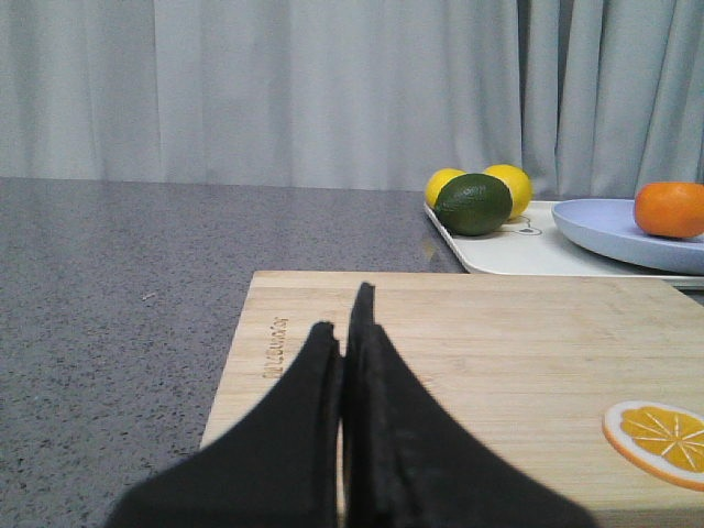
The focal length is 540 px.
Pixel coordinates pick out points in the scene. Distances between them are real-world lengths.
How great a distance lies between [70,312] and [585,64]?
27.97 inches

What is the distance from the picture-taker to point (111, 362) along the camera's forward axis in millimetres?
319

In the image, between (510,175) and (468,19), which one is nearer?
(510,175)

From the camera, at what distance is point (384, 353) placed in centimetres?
10.3

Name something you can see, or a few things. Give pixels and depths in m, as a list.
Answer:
- wooden cutting board (494, 341): 0.328 m

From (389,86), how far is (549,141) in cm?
24.8

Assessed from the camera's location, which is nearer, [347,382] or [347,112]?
[347,382]

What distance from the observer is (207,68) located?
2.390 ft

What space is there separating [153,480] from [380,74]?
0.734 m

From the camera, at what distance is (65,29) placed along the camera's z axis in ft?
2.303

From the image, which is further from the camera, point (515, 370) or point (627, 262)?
point (627, 262)

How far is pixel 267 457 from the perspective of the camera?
0.067 metres

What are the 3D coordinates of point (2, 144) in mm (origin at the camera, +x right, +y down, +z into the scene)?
(-481, -130, 748)

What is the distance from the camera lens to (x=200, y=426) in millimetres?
266

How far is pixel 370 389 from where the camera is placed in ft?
0.299

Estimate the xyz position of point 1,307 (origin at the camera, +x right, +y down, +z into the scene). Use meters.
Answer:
(-0.248, 0.048, 0.383)

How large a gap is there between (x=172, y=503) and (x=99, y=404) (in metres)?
0.258

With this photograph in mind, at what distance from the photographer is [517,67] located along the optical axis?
0.742 metres
